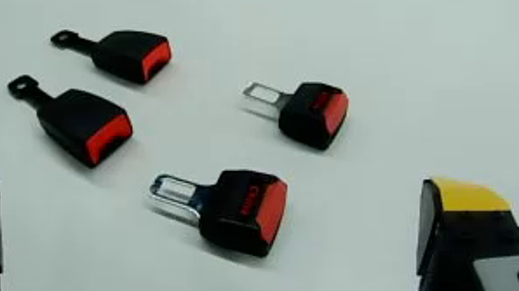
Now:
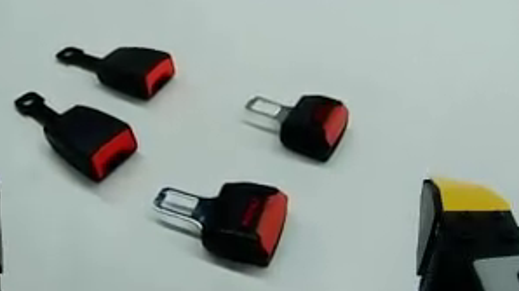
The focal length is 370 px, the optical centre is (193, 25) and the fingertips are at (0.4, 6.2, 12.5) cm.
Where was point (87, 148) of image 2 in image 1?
[82, 133]
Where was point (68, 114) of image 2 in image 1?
[62, 98]
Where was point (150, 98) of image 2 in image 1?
[146, 82]
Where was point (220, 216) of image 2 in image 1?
[218, 205]
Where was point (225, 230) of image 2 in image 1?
[224, 219]
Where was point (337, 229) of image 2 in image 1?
[336, 218]
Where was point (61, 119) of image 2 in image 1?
[55, 103]
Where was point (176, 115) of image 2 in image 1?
[173, 100]
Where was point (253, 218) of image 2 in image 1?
[252, 207]
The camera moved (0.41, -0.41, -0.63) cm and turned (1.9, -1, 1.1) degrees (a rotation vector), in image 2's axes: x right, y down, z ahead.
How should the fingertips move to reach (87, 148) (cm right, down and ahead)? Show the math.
Same point in image 1: (82, 133)
Lens distortion: too large to triangulate
Depth ≈ 26.3 cm
Right of the camera ≈ -8.0 cm
Down from the camera ≈ 9.5 cm
From the fingertips = (right, down, depth) − fingertips = (-8.0, 9.5, 26.3) − (0.4, 6.2, 12.5) = (-8.4, 3.3, 13.8) cm
If I closed now, would that point be between the fingertips? no
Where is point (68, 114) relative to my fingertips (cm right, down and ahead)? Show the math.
Same point in image 1: (62, 98)
Lens distortion: small
Corrected for the turn = (62, 98) rotated by (-1.9, 1, -1.1) degrees = (70, 113)
Parallax in x = 70 − 68 = 2 px, too small to triangulate
Depth ≈ 30.7 cm
Right of the camera ≈ -11.0 cm
Down from the camera ≈ 7.9 cm
From the fingertips = (right, down, depth) − fingertips = (-11.0, 7.9, 30.7) − (0.4, 6.2, 12.5) = (-11.4, 1.7, 18.2) cm
If I closed now, would that point be between the fingertips? no
